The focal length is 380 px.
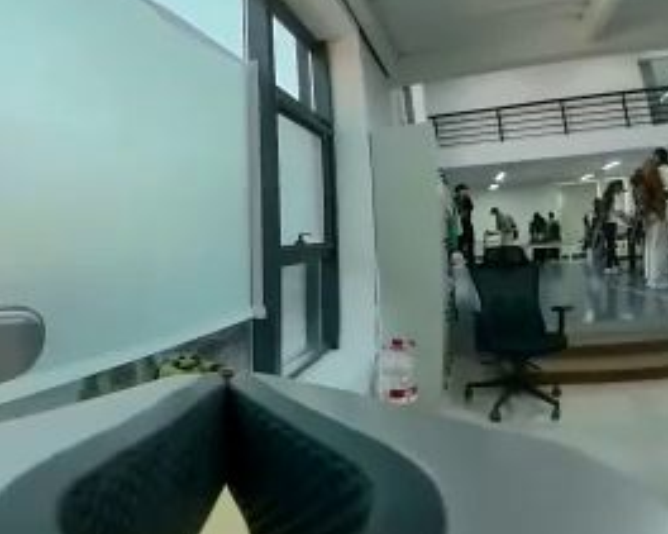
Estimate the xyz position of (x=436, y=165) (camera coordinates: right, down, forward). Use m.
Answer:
(0.655, -0.609, 2.377)

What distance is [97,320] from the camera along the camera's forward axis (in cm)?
96.0

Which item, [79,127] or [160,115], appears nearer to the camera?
[79,127]

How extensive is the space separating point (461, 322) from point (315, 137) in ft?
7.690

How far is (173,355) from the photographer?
1.301 m

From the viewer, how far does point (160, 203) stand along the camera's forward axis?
1.173 metres

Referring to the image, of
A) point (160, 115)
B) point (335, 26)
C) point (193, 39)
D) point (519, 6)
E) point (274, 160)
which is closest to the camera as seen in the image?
point (160, 115)

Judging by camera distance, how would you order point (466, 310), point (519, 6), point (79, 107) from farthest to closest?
1. point (466, 310)
2. point (519, 6)
3. point (79, 107)

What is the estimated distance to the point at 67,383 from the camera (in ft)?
2.760

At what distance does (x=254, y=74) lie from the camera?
167.1cm

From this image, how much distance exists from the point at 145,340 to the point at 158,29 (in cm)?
110.7

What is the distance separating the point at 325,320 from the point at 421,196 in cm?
101.0

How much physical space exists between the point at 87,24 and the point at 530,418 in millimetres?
2907

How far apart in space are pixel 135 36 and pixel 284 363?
70.66 inches

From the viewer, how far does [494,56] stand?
3.134 m

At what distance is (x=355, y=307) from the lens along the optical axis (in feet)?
8.377

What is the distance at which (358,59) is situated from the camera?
8.038ft

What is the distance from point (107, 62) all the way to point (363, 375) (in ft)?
6.695

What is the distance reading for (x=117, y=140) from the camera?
975 mm

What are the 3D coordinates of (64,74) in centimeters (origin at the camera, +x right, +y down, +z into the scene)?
(-71.5, -50.8, 76.9)

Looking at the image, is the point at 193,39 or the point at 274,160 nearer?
the point at 193,39

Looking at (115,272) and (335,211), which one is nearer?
(115,272)

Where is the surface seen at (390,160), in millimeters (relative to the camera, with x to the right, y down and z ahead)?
(384, -672, 2454)
